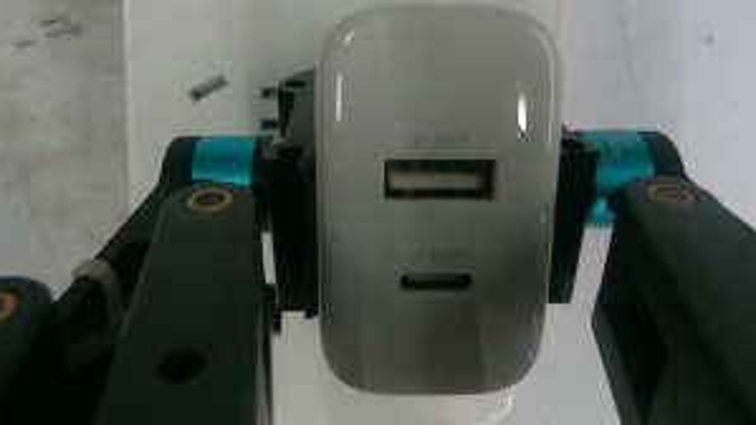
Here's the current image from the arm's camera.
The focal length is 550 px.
### How wide do my fingers need to spread to hold the white USB charger? Give it in cm.
3.6 cm

### What's the span of the white USB charger along its longest direction? Give it in cm.
6.1 cm

### How far does the camera sit from the white USB charger? Give it in cm.
8.4 cm

